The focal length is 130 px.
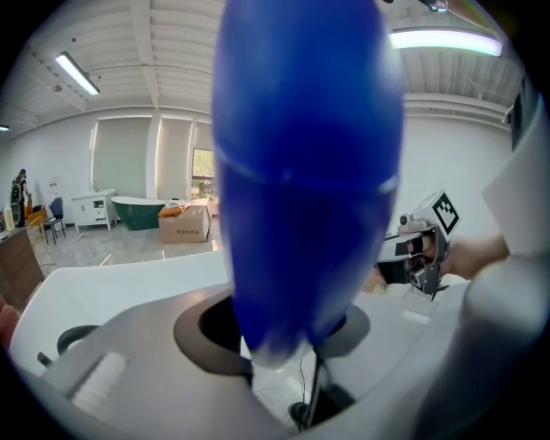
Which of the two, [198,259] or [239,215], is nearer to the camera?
[239,215]

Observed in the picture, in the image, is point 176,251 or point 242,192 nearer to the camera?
point 242,192

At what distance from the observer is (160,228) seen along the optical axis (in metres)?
1.684

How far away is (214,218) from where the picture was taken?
3439 mm

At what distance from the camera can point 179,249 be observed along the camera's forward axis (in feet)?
5.629

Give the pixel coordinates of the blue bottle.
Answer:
(305, 173)

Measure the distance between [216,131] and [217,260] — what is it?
39.58 inches

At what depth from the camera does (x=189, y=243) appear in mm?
1940

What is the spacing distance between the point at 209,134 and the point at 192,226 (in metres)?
2.684

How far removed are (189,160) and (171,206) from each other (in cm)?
177.3

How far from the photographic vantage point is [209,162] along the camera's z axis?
128.18 inches

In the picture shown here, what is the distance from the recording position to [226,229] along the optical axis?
2.44 inches

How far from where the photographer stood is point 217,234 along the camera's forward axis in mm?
2481

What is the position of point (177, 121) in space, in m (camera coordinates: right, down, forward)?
(-2.364, -2.412, 2.330)

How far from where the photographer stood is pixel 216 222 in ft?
10.356

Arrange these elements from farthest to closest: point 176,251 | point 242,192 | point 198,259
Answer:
point 176,251 → point 198,259 → point 242,192

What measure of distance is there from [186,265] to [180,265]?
0.116 ft

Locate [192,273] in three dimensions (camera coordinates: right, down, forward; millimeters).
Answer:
(-575, 396, 797)
